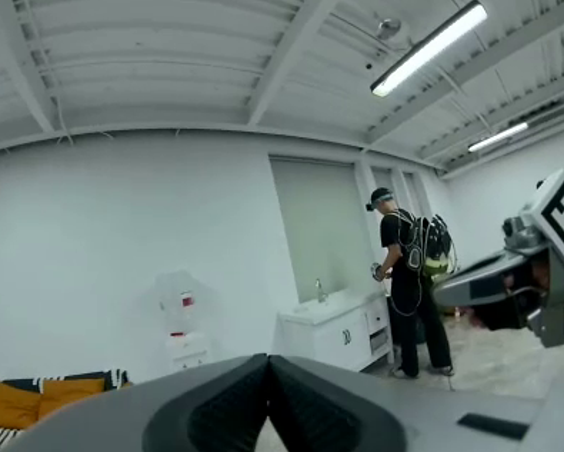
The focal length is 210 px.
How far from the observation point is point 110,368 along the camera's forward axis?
4.007 feet

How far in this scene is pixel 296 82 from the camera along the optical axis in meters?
2.059

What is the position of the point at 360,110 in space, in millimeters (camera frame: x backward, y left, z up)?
(-2721, -1065, 1565)

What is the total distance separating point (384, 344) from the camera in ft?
6.564

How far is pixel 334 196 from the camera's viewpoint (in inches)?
122.11

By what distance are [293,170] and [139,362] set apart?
2.728 metres

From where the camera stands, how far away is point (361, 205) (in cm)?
335.6

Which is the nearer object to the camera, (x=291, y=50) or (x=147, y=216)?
(x=291, y=50)

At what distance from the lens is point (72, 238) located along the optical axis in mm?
1370

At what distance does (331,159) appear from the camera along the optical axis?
10.563 feet

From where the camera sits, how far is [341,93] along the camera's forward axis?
92.37 inches

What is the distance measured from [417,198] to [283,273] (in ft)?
12.693

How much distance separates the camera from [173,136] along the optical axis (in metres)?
2.056

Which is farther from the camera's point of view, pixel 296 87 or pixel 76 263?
pixel 296 87

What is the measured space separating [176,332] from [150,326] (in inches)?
13.27

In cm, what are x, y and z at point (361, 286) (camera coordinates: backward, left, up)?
(-289.1, -113.9, -84.1)

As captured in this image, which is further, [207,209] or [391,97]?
[391,97]

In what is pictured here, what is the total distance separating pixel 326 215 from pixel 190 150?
73.07 inches

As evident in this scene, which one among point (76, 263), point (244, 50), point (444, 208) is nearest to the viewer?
point (76, 263)

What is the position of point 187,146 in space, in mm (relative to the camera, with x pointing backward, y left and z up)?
(-2096, 970, 848)

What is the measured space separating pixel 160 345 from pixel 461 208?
260.29 inches

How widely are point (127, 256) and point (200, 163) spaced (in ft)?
3.772

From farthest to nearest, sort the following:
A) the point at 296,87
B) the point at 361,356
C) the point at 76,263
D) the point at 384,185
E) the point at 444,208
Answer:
the point at 444,208
the point at 384,185
the point at 296,87
the point at 361,356
the point at 76,263
